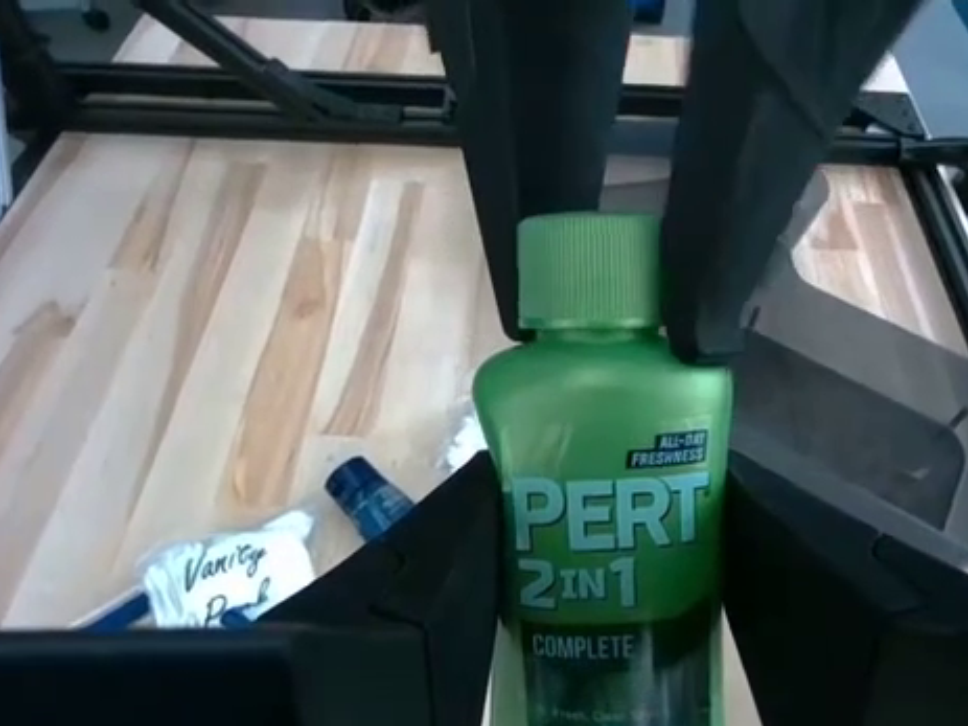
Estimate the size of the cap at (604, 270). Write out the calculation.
Physical size ≈ 1.9 cm
Edge pixels: (519, 270), (657, 270)
Apparent size = 657 − 519 = 138 px
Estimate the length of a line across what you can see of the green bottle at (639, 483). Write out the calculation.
Physical size ≈ 3.0 cm
Edge pixels: (502, 483), (722, 483)
Apparent size = 722 − 502 = 220 px
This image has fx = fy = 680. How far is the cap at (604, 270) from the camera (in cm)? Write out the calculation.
Depth = focal length × physical size / apparent size = 680 × 1.9 / 138 = 9.4 cm
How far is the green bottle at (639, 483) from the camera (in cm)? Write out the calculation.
Depth = focal length × physical size / apparent size = 680 × 3.0 / 220 = 9.3 cm
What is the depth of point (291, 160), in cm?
57.1
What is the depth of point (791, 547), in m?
0.075
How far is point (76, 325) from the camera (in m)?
0.467
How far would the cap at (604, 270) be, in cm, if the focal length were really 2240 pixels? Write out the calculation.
Depth = focal length × physical size / apparent size = 2240 × 1.9 / 138 = 30.8 cm
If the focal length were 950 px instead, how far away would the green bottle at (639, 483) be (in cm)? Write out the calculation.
Depth = focal length × physical size / apparent size = 950 × 3.0 / 220 = 13.0 cm
